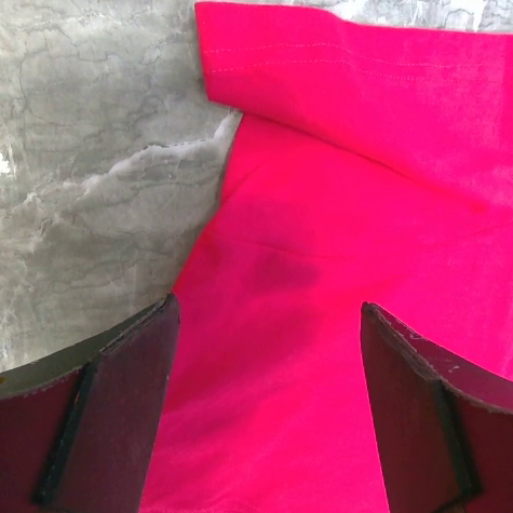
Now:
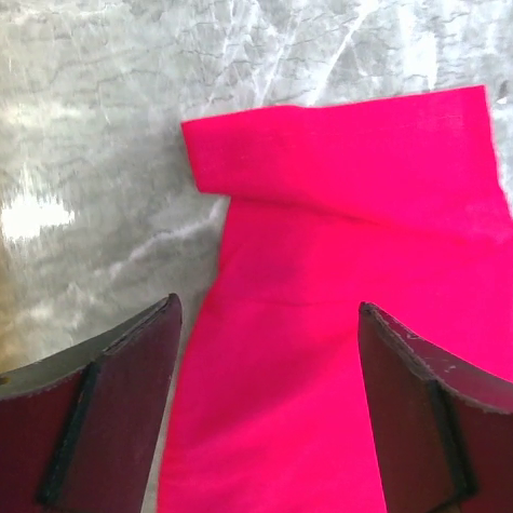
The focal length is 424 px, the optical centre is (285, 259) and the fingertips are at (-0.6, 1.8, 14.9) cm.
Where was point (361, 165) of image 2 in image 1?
[393, 102]
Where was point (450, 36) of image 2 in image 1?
out of view
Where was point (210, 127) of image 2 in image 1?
[229, 17]
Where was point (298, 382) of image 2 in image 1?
[292, 347]
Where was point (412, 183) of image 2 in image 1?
[443, 133]
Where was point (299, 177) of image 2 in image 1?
[327, 102]
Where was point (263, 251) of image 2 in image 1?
[272, 187]
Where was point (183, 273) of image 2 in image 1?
[175, 201]
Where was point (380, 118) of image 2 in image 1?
[420, 51]
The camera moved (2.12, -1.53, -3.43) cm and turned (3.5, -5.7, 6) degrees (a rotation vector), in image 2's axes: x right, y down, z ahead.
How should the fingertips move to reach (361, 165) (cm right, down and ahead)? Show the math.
Same point in image 1: (393, 102)
Lens distortion: small
Without the rotation = (393, 102) rotated by (-3.5, 5.7, -6) degrees = (420, 114)
Shift in x = 420 − 361 = 59 px
Pixels from centre = 420 − 285 = 135 px
Depth = (focal length × move right − pixels from centre × move ahead) / shift = (424 × 2.12 − 135 × (-3.43)) / 59 = (898.88 − (-463.05)) / 59 = 1361.93 / 59 = 23.1 cm
Right of the camera = (x − centre x) × depth / focal length = (361 − 285) × 23.1 / 424 = 4.1 cm
Down from the camera = (y − centre y) × depth / focal length = (165 − 259) × 23.1 / 424 = -5.1 cm
From the fingertips = (right, down, depth) − fingertips = (4.1, -5.1, 23.1) − (-0.6, 1.8, 14.9) = (4.7, -6.9, 8.2) cm
Between the fingers? no
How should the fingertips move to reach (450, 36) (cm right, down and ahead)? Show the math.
Same point in image 1: out of view, so can't triangulate
Depth by eye ≈ 24.8 cm
Right of the camera ≈ 9.8 cm
Down from the camera ≈ -13.3 cm
From the fingertips = (right, down, depth) − fingertips = (9.8, -13.3, 24.8) − (-0.6, 1.8, 14.9) = (10.4, -15.1, 9.9) cm
Between the fingers? no
